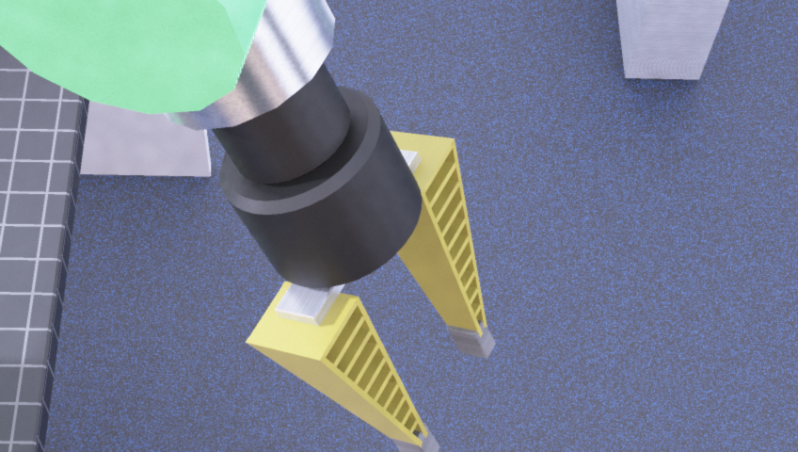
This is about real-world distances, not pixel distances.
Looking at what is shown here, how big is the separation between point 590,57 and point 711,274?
15.74 inches

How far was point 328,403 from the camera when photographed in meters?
1.814

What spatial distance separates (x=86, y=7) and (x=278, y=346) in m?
0.175

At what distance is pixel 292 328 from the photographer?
1.833ft

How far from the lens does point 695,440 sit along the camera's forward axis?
1.812 metres

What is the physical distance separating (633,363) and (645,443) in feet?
0.374

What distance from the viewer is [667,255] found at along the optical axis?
6.406 feet

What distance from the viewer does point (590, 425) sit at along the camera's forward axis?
1816 mm

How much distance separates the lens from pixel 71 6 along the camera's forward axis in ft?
1.430

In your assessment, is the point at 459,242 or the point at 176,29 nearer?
the point at 176,29

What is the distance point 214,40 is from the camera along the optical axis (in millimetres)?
433

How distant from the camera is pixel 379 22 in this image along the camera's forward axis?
2.142 meters

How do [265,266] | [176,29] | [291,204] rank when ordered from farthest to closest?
[265,266] → [291,204] → [176,29]

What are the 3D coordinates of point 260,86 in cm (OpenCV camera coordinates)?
(-4.8, -4.8, 47.8)

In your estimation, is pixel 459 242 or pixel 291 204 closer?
pixel 291 204

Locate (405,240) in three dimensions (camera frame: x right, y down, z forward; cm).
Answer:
(0.2, 0.6, 55.2)

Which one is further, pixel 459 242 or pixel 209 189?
pixel 209 189

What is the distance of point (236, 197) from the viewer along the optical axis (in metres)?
0.534

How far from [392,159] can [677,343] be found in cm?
140.7

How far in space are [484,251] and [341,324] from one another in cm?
139.9

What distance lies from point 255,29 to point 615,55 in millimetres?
1730

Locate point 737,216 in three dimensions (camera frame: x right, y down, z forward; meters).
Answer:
(0.484, -0.014, 1.991)

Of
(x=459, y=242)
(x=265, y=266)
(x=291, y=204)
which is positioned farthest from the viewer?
(x=265, y=266)
